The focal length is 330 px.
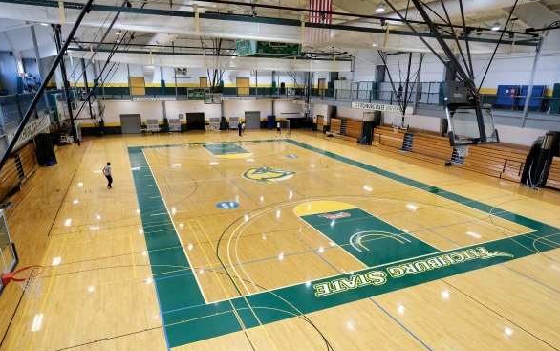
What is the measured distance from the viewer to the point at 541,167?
17.8m

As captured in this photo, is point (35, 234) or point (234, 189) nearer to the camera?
point (35, 234)

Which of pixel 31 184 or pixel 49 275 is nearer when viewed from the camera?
pixel 49 275

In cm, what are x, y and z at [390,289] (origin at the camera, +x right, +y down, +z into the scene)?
(285, 293, 857)

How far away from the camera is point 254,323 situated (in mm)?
7222

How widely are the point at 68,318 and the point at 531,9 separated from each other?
73.7ft

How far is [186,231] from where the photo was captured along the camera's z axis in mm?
11839

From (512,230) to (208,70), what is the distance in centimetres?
3075

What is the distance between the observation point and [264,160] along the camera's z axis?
23538 mm

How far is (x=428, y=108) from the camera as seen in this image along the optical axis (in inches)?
860

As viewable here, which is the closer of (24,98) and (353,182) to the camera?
(24,98)

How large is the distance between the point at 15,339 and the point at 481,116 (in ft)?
39.1

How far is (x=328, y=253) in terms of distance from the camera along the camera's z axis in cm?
1034

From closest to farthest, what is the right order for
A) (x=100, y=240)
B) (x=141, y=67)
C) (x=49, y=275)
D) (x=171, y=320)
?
(x=171, y=320) < (x=49, y=275) < (x=100, y=240) < (x=141, y=67)

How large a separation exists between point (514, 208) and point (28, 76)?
3020 cm

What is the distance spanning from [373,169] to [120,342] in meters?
17.7

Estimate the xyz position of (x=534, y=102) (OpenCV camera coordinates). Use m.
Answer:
(15.40, -4.40, 20.11)

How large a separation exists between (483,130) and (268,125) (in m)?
32.7

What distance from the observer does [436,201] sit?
15.4 meters

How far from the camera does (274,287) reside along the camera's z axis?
8563 millimetres

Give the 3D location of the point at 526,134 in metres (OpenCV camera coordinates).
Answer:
(14.99, -2.51, 20.25)

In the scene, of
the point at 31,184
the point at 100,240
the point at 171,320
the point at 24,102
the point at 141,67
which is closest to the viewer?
the point at 171,320

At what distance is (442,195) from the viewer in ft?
53.4
